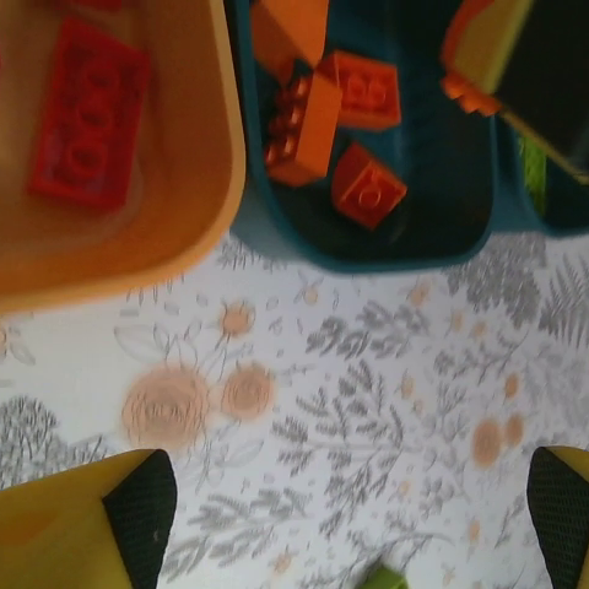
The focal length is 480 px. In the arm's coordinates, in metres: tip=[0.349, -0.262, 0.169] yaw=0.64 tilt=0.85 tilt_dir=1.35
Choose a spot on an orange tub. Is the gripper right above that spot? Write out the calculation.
Orange tub: pixel (22, 250)
Where the gripper would land: (122, 392)
Error right in the picture ≈ -0.039 m
Error up in the picture ≈ 0.058 m
Picture right, in the arm's axes = (cos(yaw), sin(yaw)) = (cos(0.64), sin(0.64)) = (0.802, 0.597)
Picture up, in the arm's axes = (-sin(yaw), cos(yaw)) = (-0.597, 0.802)
Move = error right × picture right + error up × picture up = -0.039 × (0.802, 0.597) + 0.058 × (-0.597, 0.802) = (-0.066, 0.023) m
Target = tip + move = (0.349, -0.262) + (-0.066, 0.023) = (0.283, -0.239) m
Distance to move = √((-0.066)² + 0.023²) = 0.070 m
Lined up (within 0.02 m)? 0.070 ≥ 0.02, so no
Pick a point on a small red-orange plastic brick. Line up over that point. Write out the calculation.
Small red-orange plastic brick: pixel (366, 189)
Where the gripper would land: (122, 392)
Error right in the picture ≈ 0.121 m
Error up in the picture ≈ 0.103 m
Picture right, in the arm's axes = (cos(yaw), sin(yaw)) = (cos(0.64), sin(0.64)) = (0.802, 0.597)
Picture up, in the arm's axes = (-sin(yaw), cos(yaw)) = (-0.597, 0.802)
Move = error right × picture right + error up × picture up = 0.121 × (0.802, 0.597) + 0.103 × (-0.597, 0.802) = (0.036, 0.155) m
Target = tip + move = (0.349, -0.262) + (0.036, 0.155) = (0.385, -0.107) m
Distance to move = √(0.036² + 0.155²) = 0.159 m
Lined up already (within 0.02 m)? 0.159 ≥ 0.02, so no
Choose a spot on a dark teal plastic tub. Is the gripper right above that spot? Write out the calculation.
Dark teal plastic tub: pixel (439, 152)
Where the gripper would land: (122, 392)
Error right in the picture ≈ 0.176 m
Error up in the picture ≈ 0.134 m
Picture right, in the arm's axes = (cos(yaw), sin(yaw)) = (cos(0.64), sin(0.64)) = (0.802, 0.597)
Picture up, in the arm's axes = (-sin(yaw), cos(yaw)) = (-0.597, 0.802)
Move = error right × picture right + error up × picture up = 0.176 × (0.802, 0.597) + 0.134 × (-0.597, 0.802) = (0.061, 0.213) m
Target = tip + move = (0.349, -0.262) + (0.061, 0.213) = (0.410, -0.049) m
Distance to move = √(0.061² + 0.213²) = 0.222 m
Lined up (within 0.02 m)? 0.222 ≥ 0.02, so no
